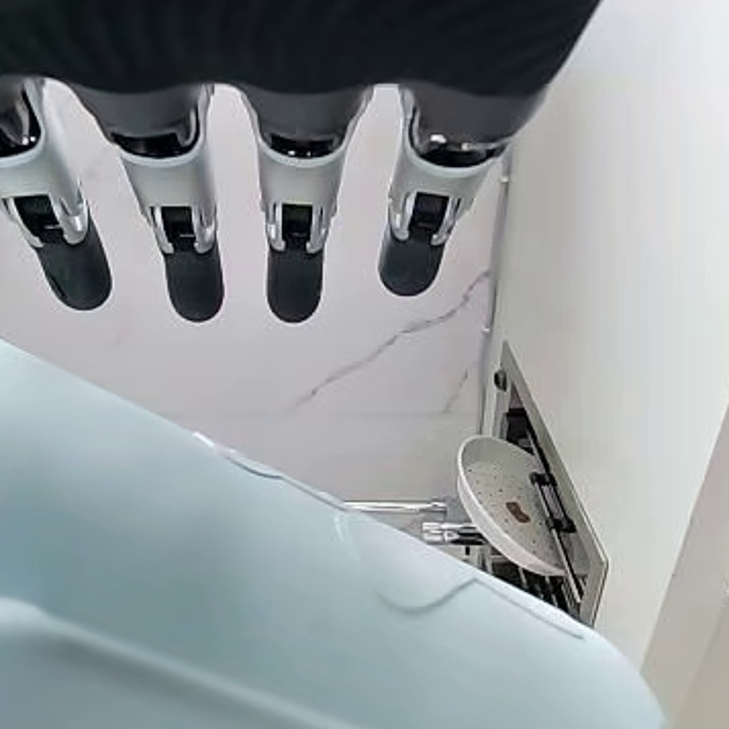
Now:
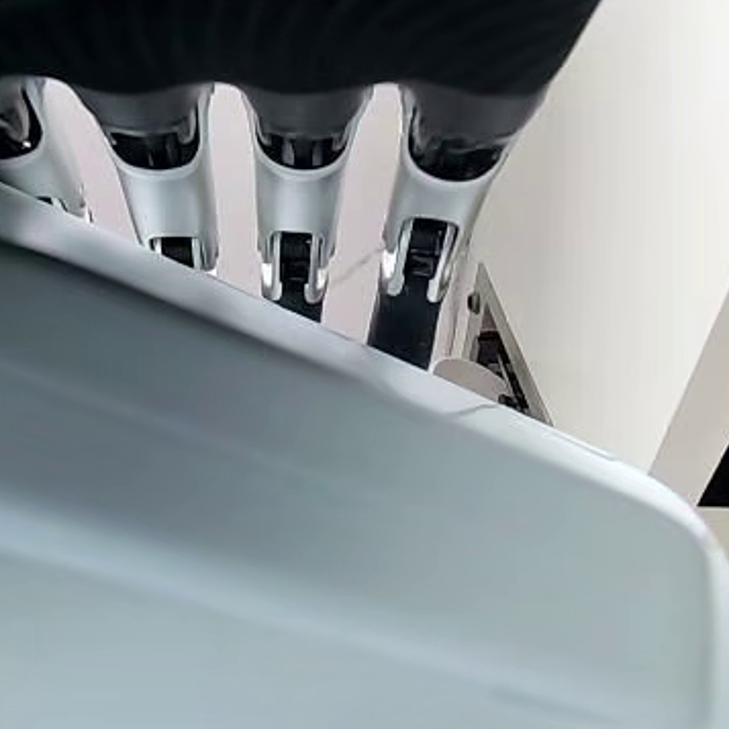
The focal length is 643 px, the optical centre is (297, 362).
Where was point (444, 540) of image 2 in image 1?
[408, 645]
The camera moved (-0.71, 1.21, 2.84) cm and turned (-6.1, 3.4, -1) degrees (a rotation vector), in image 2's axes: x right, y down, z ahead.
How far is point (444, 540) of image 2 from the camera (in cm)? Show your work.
Match in image 1: (408, 645)
Lens distortion: small
Without the rotation = (408, 645) rotated by (6.1, -3.4, 1) degrees = (361, 566)
Parallax in x = 361 - 444 = -83 px
Pixels from centre = 361 - 297 = 64 px
Depth = (focal length * move right - pixels from centre * move ahead) / parallax = (643 * (-0.71) - 64 * 2.84) / (-83) = (-456.53 - 181.76) / (-83) = -638.29 / (-83) = 7.7 cm
